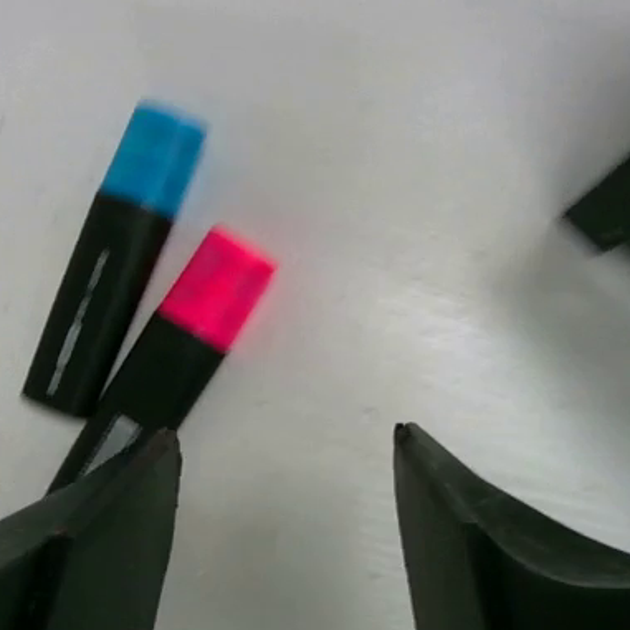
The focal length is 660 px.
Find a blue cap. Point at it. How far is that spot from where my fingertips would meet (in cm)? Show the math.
Where the fingertips would meet: pixel (286, 440), depth ≈ 14.9 cm
Blue cap: pixel (149, 172), depth ≈ 21.2 cm
Ahead = object depth − fingertip depth = 21.2 − 14.9 = 6.3 cm
Right of the fingertips ≈ -4.7 cm
Down from the fingertips ≈ -7.8 cm
Straight-line distance = √(ahead² + right² + down²) = √(6.3² + (-4.7)² + (-7.8)²) = 11.1 cm
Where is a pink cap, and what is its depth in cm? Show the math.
Location: (212, 300)
Edge pixels: (192, 331), (245, 245)
Apparent size = √((245 − 192)² + (331 − 245)²) = 101 px
Physical size ≈ 3.3 cm
Distance from the camera = focal length × physical size / apparent size = 660 × 3.3 / 101 = 21.6 cm
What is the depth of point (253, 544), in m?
0.212
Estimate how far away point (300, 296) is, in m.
0.221
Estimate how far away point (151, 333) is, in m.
0.208
